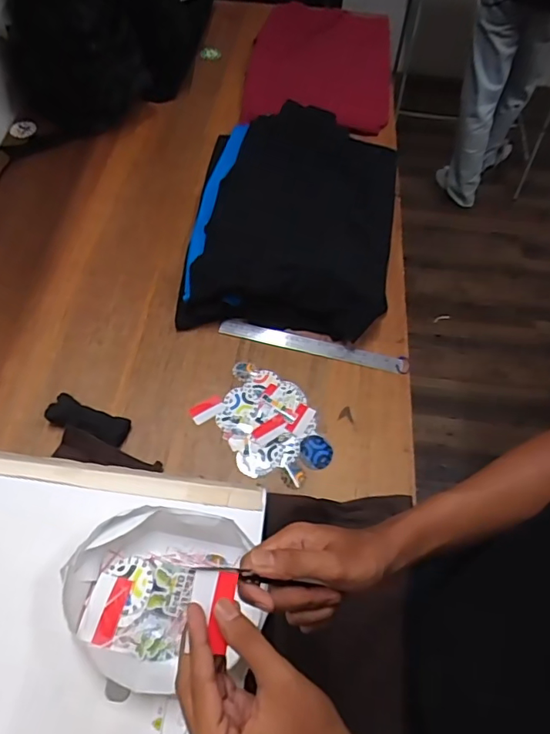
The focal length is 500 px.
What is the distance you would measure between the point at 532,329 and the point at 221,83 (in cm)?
143.1

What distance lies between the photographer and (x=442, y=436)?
1.665m

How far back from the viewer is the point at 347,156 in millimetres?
1102

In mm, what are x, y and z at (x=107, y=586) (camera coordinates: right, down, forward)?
(-175, 229, 527)

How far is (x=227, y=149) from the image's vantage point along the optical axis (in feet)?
3.627

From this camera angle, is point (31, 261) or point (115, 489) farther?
point (31, 261)

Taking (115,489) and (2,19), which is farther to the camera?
(2,19)

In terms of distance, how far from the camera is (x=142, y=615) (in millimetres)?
513

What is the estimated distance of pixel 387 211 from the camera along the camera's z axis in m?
1.073

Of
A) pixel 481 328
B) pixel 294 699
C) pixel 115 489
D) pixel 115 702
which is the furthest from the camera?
pixel 481 328

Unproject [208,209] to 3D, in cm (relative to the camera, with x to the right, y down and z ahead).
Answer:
(-13.3, -31.5, 100.9)

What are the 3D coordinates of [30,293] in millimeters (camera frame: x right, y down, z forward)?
(-471, -142, 972)

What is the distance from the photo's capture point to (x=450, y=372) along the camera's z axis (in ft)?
5.958

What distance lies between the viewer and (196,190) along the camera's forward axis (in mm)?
1061

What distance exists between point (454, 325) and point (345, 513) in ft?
4.468

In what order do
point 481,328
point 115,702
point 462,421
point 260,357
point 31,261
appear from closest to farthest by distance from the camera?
point 115,702 → point 260,357 → point 31,261 → point 462,421 → point 481,328

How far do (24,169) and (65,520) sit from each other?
0.852 meters

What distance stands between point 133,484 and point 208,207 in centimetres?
62.5

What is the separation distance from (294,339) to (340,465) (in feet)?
0.783

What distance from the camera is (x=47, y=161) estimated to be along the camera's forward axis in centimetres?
110.5

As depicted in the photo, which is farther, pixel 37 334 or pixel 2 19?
pixel 2 19

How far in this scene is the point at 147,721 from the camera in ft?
1.567

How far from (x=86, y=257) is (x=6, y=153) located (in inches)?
13.03
